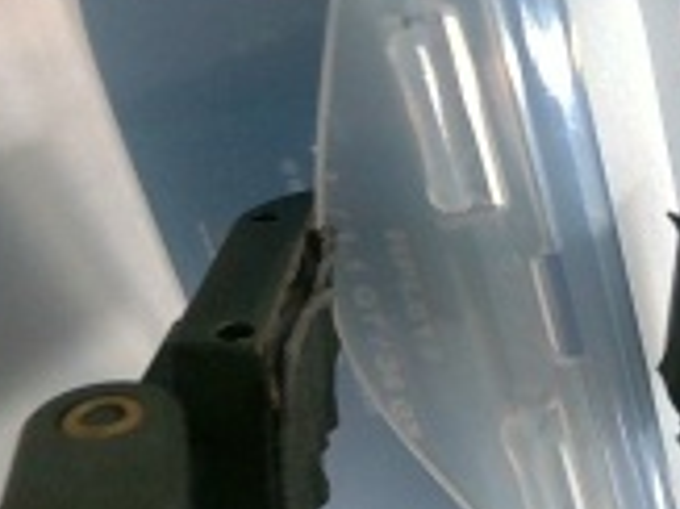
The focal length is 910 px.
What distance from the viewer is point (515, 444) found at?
10.6 centimetres

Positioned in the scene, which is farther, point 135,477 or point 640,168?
point 640,168

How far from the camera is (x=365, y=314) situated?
4.35 inches

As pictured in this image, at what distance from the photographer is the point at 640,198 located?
10.0cm

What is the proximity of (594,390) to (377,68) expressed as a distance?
0.04 meters

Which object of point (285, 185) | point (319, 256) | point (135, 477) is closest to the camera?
point (135, 477)

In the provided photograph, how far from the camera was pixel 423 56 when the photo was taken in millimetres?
92

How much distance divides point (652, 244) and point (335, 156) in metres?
0.04

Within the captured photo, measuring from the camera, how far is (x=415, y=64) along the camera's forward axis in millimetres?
93

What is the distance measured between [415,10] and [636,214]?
3.3 cm

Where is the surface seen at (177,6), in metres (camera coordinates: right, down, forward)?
(-0.020, -0.032, 0.118)

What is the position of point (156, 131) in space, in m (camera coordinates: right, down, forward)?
(-0.026, -0.018, 0.132)

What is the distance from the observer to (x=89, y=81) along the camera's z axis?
133 millimetres

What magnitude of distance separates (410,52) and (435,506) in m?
0.07

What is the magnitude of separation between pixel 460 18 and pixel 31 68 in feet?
0.23

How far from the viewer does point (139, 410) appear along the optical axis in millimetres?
71

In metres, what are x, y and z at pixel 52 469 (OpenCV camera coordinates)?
(-0.020, 0.015, 0.065)

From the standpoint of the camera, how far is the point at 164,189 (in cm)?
13.7

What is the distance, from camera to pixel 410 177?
0.323 ft

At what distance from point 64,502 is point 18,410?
6.5cm

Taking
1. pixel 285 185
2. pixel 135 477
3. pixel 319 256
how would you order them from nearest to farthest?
pixel 135 477 < pixel 319 256 < pixel 285 185

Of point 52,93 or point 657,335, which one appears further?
point 52,93

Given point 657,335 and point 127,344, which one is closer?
point 657,335
